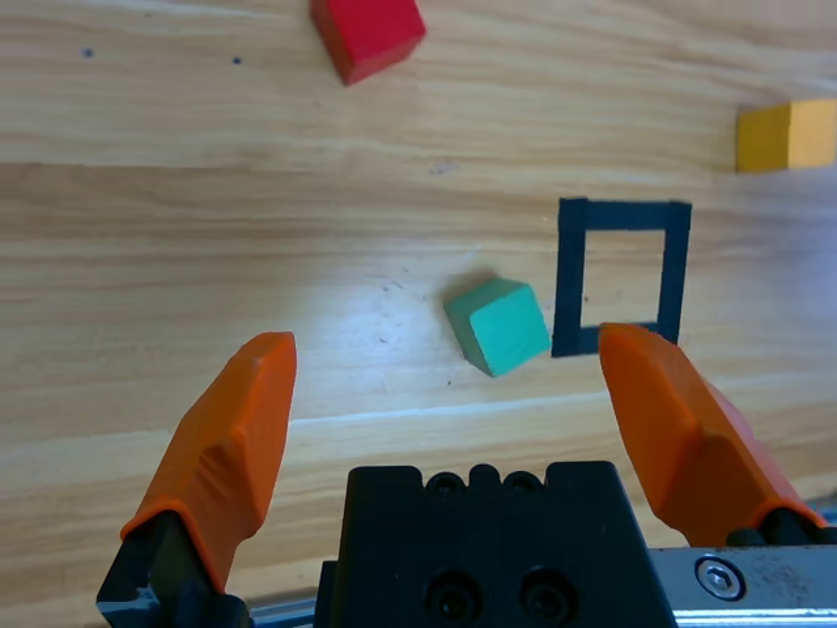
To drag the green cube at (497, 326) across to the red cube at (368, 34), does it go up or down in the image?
up
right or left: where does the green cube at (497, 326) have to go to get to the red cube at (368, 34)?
left
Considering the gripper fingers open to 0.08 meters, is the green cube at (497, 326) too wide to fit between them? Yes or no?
no
